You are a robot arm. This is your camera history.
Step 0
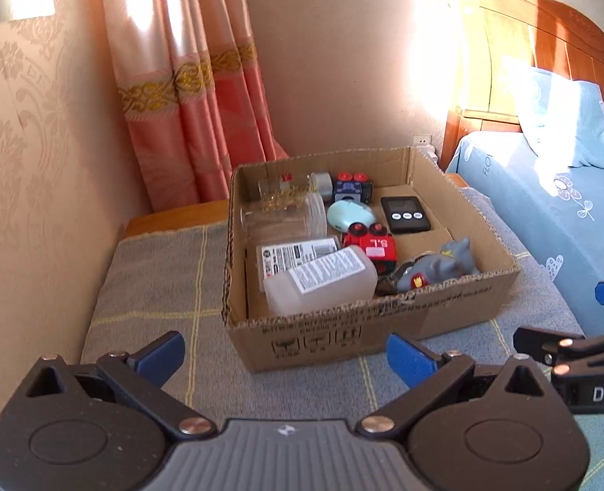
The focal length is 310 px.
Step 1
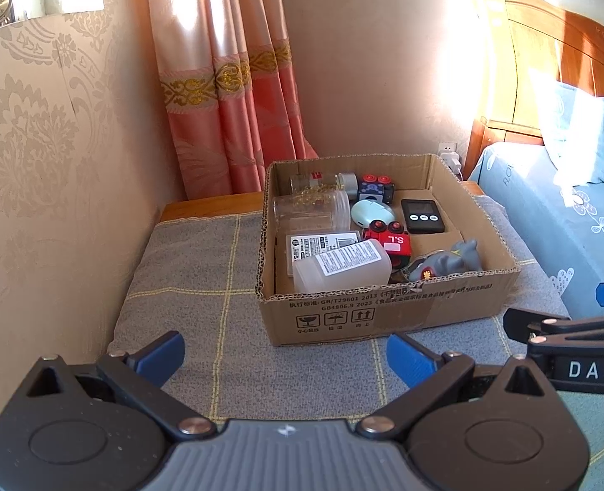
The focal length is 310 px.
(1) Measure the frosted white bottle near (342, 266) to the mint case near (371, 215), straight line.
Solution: Around 5.6 inches.
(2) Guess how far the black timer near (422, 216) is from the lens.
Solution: Around 15.7 inches.
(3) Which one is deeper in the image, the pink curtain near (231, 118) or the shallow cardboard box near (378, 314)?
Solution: The pink curtain.
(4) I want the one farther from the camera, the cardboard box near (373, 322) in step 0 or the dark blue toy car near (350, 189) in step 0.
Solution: The dark blue toy car.
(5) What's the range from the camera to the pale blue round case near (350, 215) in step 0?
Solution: Around 14.0 inches.
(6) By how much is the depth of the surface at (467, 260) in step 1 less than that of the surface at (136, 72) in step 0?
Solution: 3.5 inches.
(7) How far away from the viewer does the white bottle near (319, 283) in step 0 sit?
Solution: Around 9.1 inches.
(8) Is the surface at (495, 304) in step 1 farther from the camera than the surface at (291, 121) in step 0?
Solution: No.
